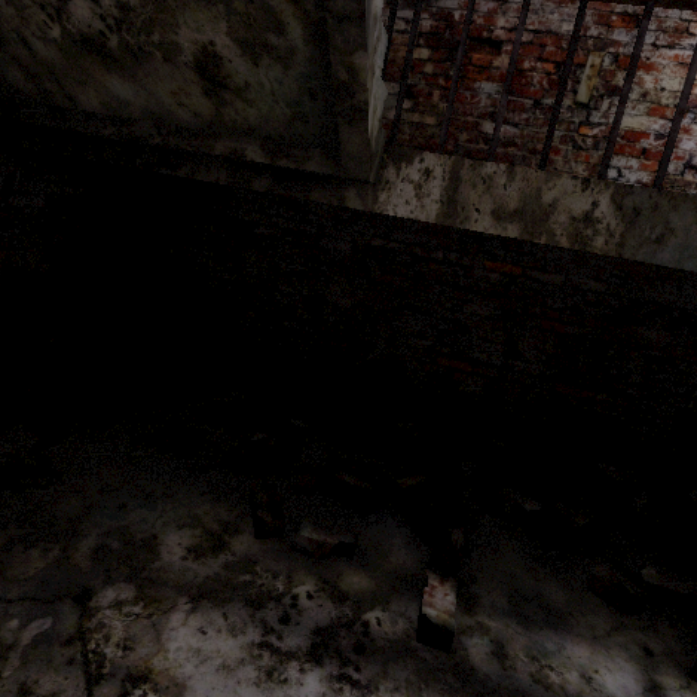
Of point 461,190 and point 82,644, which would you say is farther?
point 461,190

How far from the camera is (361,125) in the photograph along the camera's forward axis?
5.78 ft

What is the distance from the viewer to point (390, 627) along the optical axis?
191cm

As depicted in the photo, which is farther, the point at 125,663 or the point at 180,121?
the point at 180,121

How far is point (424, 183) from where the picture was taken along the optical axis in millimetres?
2209

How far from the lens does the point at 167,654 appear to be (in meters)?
1.65

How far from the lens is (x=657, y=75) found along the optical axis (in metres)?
3.19

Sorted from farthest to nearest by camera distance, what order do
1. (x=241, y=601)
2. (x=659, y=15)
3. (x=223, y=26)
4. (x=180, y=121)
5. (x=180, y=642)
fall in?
(x=659, y=15) > (x=180, y=121) > (x=241, y=601) > (x=180, y=642) > (x=223, y=26)

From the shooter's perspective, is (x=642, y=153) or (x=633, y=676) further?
(x=642, y=153)

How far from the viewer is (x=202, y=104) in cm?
199

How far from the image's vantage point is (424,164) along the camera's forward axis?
218 cm

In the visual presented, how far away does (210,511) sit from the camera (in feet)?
7.59

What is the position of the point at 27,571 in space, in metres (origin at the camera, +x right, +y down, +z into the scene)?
(-1.18, 0.80, 1.83)

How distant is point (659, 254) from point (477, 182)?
860mm

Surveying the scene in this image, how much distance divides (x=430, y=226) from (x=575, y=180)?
1.76 m

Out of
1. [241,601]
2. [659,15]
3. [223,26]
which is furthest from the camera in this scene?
[659,15]

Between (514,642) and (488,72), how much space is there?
11.6 feet

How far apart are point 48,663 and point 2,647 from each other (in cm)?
16

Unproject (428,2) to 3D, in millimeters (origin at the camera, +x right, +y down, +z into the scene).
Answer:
(607, -2627, 3330)

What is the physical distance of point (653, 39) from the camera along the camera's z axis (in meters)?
3.13

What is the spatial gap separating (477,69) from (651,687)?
3.67m

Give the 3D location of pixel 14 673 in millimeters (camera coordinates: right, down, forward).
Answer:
(-987, 945, 1508)

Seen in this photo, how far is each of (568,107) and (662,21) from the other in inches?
30.9
